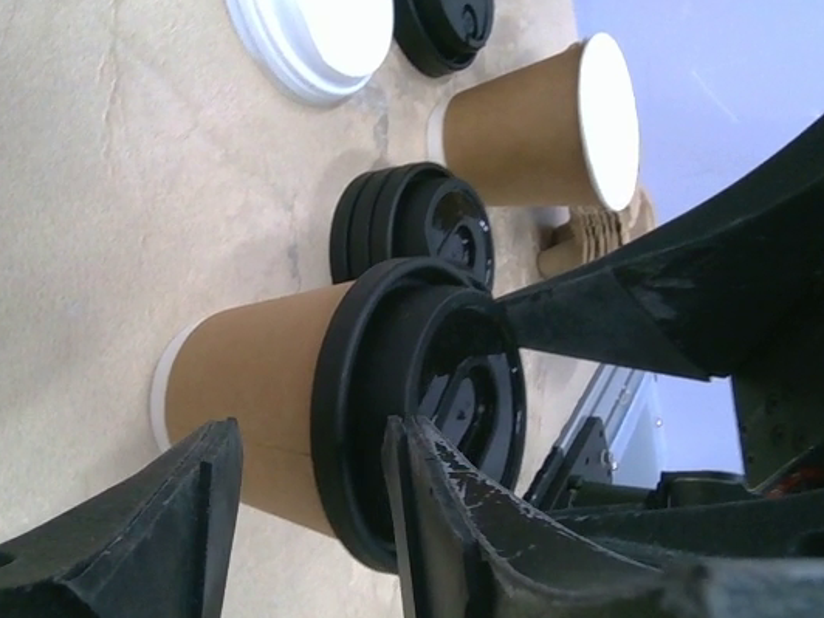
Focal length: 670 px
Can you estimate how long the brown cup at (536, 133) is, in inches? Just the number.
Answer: 4.3
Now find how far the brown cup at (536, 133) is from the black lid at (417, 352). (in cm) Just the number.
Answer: 20.3
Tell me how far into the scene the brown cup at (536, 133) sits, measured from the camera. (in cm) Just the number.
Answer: 32.2
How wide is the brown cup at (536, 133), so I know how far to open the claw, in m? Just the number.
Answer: 0.070
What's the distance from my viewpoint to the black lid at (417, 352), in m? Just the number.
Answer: 0.160
